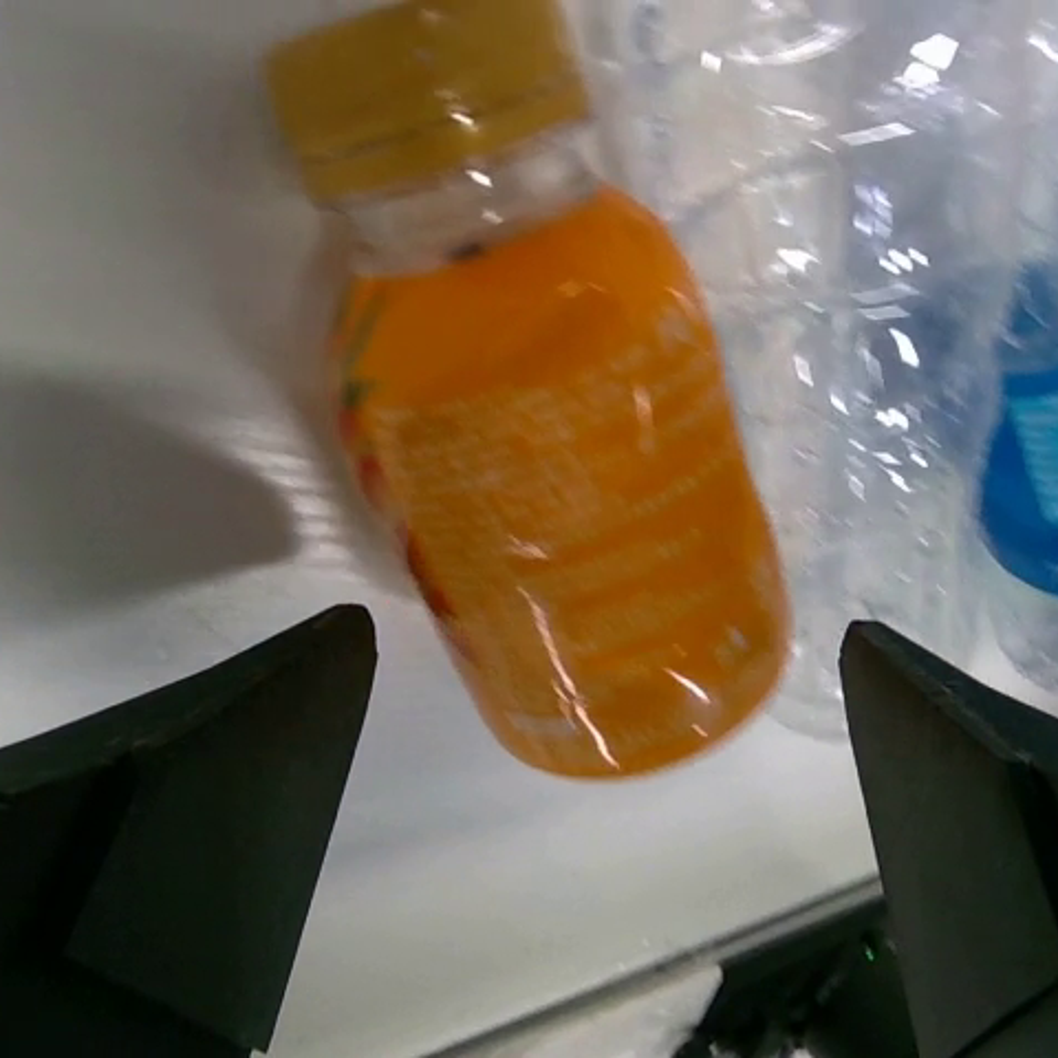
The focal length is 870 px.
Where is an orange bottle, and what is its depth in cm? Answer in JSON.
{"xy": [541, 424], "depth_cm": 11.1}
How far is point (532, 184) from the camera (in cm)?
10.8
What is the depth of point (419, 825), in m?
0.208
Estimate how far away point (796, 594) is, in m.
0.260
